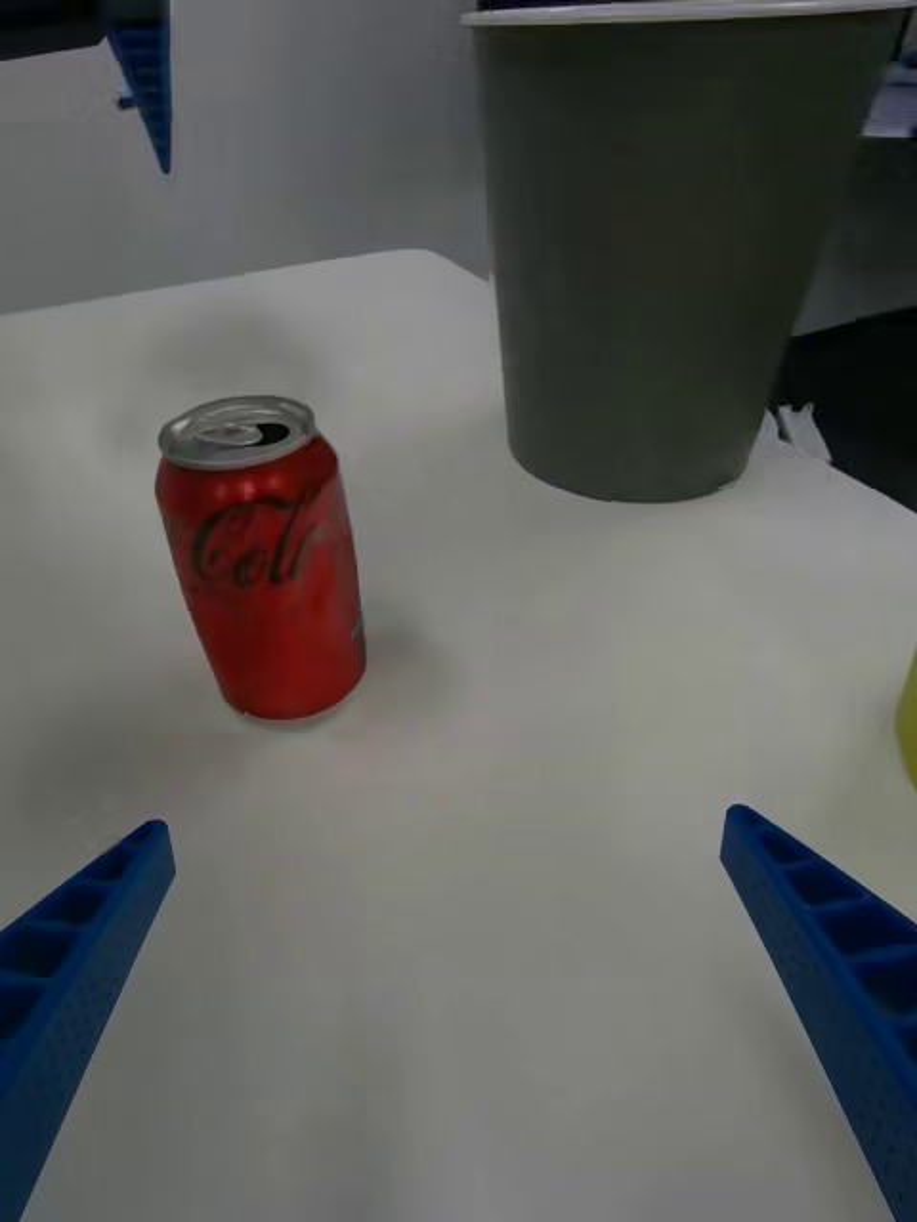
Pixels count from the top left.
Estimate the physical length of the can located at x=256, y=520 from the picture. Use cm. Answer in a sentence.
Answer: Physically, the can located at x=256, y=520 is about 13.1 cm in length.
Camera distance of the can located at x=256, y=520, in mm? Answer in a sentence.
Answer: From the lens, the can located at x=256, y=520 is about 257 mm away.
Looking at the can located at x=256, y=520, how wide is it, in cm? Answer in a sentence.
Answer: The span of the can located at x=256, y=520 from edge to edge is 6.7 cm.
